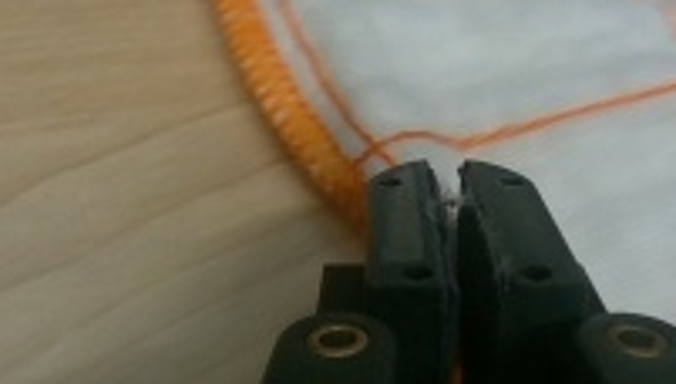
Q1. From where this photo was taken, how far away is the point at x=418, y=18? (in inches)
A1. Close to 6 in.

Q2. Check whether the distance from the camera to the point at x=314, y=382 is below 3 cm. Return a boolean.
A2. False

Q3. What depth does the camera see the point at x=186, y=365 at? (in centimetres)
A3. I'd estimate 11 cm.

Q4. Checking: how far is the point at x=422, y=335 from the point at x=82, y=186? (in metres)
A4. The distance is about 0.06 m.

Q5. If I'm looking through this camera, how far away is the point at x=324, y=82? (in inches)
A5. The camera is 5 in from the point at x=324, y=82.

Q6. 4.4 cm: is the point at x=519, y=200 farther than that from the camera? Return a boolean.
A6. True

